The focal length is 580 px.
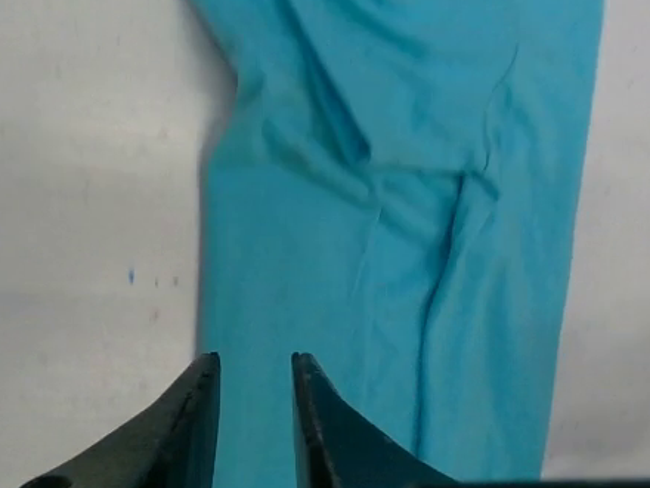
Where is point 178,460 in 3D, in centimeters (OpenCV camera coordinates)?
(-2.3, 3.4, 8.7)

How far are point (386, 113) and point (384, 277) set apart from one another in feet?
0.253

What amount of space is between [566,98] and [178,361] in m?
0.249

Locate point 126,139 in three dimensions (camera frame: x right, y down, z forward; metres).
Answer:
(-0.077, -0.040, 0.219)

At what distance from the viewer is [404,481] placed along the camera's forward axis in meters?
0.070

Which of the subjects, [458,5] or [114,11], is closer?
[114,11]

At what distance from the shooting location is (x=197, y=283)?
0.240 meters

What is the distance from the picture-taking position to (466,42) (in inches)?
11.14

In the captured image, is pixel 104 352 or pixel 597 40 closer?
pixel 104 352

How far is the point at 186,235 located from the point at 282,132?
59 millimetres

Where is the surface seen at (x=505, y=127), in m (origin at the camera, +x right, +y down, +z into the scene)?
(0.093, -0.060, 0.306)

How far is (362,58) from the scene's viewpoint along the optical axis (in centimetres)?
25.2

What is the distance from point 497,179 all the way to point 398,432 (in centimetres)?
14.2

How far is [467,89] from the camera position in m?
0.286

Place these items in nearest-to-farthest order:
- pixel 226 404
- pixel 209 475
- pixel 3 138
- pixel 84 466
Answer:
pixel 84 466 < pixel 209 475 < pixel 3 138 < pixel 226 404

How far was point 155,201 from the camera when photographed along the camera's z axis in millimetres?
227

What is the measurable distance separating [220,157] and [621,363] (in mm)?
309

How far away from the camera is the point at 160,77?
22.2cm

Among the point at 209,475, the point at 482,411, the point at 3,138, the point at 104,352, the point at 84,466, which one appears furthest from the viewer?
the point at 482,411

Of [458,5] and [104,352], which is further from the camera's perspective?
[458,5]

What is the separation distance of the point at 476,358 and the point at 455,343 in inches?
0.74

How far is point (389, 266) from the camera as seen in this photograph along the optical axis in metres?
0.281

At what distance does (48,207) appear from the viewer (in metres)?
0.208
